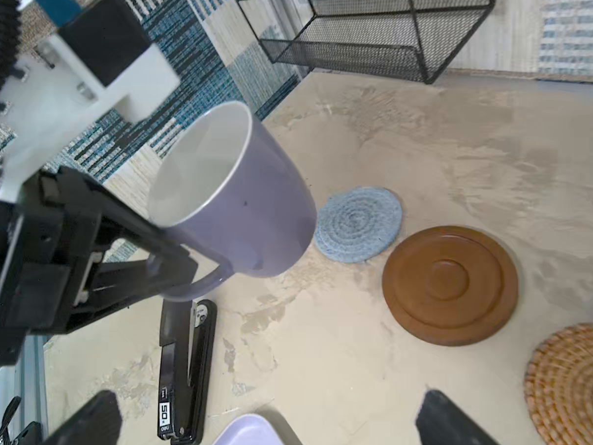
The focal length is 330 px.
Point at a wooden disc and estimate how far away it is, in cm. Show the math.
Pixel: (450, 271)
Endpoints: (450, 226), (450, 345)
Span in the image = 345 - 226 = 119 px
Actual span ≈ 10.9 cm
Depth = focal length × actual span / span in the image = 330 × 10.9 / 119 = 30.2 cm
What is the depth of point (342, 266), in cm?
37.6
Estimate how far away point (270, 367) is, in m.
0.35
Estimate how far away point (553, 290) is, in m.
0.27
